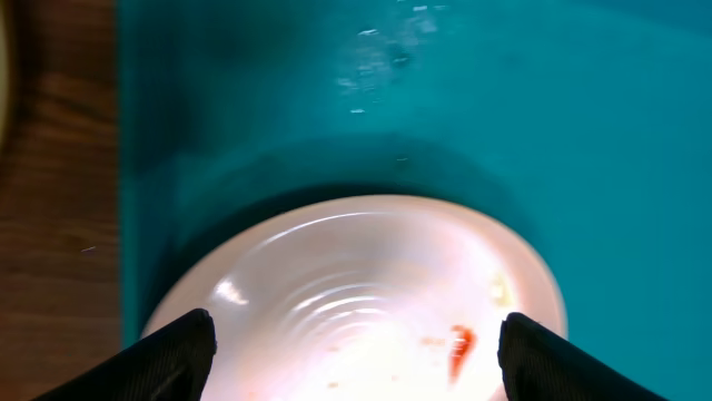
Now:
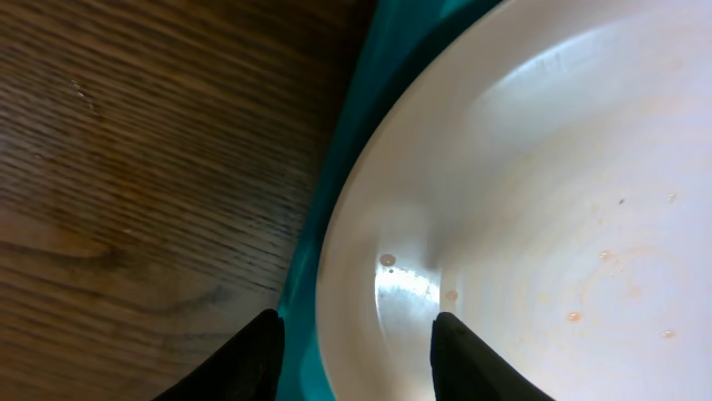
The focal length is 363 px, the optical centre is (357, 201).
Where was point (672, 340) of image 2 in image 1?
[398, 380]
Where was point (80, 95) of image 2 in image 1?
out of view
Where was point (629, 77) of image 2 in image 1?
[299, 263]
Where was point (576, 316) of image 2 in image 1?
[335, 385]
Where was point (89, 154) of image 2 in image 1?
out of view
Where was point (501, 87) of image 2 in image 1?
[224, 287]
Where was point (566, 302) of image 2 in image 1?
[324, 379]
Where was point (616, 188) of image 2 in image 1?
[322, 315]
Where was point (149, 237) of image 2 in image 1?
out of view
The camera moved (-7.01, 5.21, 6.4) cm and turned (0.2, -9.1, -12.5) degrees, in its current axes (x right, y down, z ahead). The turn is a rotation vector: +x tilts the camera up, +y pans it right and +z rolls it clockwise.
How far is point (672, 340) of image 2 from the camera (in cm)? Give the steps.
In image 1: (398, 380)
Lens distortion: small
With the camera's turn undone = (398, 380) rotated by (-0.2, 9.1, 12.5) degrees = (416, 397)
Parallax in x = 416 − 672 = -256 px
Pixels from centre = 416 − 357 = 59 px
Depth = (focal length × move right − pixels from centre × move ahead) / parallax = (363 × (-7.01) − 59 × 6.4) / (-256) = (-2544.63 − 377.6) / (-256) = -2922.23 / (-256) = 11.4 cm
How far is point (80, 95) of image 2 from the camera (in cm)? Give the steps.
In image 1: out of view, so can't triangulate
Depth by eye ≈ 10.3 cm
